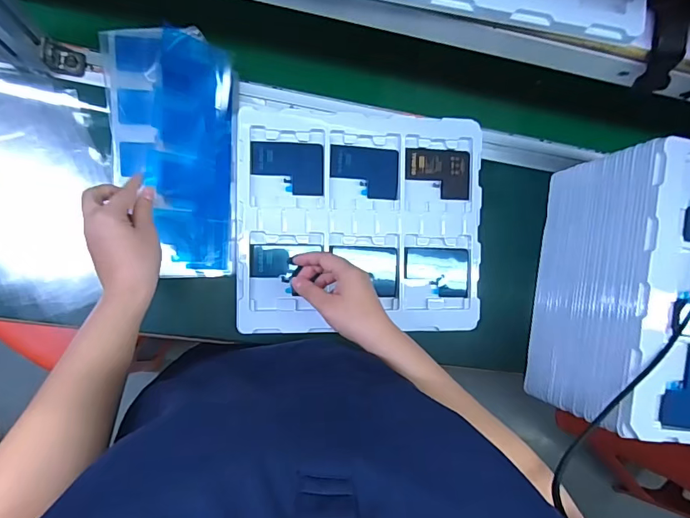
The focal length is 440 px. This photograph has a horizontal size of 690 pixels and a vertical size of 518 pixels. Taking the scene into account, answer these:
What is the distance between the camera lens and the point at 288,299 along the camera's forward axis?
0.556 m

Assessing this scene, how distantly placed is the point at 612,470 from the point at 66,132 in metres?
1.627

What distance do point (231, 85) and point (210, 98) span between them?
3.2cm

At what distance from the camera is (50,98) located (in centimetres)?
51.9

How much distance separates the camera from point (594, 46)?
419mm

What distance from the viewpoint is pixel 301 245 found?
0.562 metres

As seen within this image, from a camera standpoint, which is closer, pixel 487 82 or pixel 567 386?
pixel 567 386

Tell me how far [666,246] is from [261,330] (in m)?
0.458

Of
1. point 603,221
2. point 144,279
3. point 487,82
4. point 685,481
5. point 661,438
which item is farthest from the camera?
point 685,481

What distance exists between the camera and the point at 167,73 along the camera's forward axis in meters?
0.500

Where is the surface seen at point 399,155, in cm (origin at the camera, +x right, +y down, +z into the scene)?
(7.0, -13.5, 58.6)

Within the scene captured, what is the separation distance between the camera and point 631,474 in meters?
1.299

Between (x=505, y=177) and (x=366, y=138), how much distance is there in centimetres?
32.8

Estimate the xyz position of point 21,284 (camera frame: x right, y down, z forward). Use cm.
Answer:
(-39.1, 3.0, 51.7)

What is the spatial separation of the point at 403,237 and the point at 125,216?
0.330 metres

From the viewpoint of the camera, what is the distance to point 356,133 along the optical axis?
57.5cm

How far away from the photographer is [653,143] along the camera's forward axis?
49.2cm

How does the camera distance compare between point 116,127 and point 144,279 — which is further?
point 116,127

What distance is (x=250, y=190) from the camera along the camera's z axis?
0.547m

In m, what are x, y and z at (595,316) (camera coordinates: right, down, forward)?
(0.298, 0.069, 0.534)

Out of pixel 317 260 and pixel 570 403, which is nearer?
pixel 317 260

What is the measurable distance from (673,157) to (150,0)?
638mm

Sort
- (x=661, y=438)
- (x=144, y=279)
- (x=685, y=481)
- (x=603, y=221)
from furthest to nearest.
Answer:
1. (x=685, y=481)
2. (x=603, y=221)
3. (x=661, y=438)
4. (x=144, y=279)
